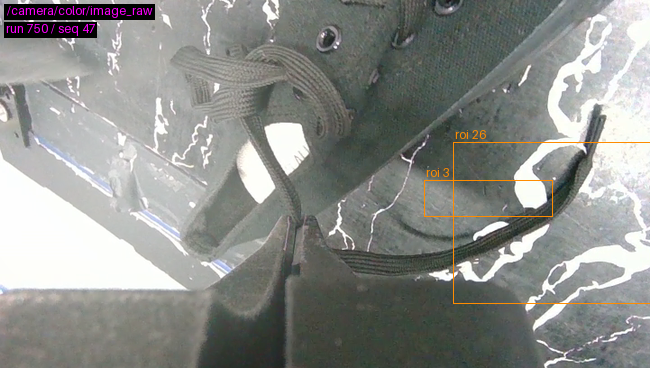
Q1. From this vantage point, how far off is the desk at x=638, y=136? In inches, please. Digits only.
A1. 5.7

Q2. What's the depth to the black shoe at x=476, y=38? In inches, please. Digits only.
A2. 4.8

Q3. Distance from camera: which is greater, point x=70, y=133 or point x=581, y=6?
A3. point x=70, y=133

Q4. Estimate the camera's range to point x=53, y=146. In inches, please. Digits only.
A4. 13.6

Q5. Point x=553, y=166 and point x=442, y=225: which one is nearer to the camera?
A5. point x=553, y=166

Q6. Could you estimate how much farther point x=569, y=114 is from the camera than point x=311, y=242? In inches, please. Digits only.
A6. 1.6

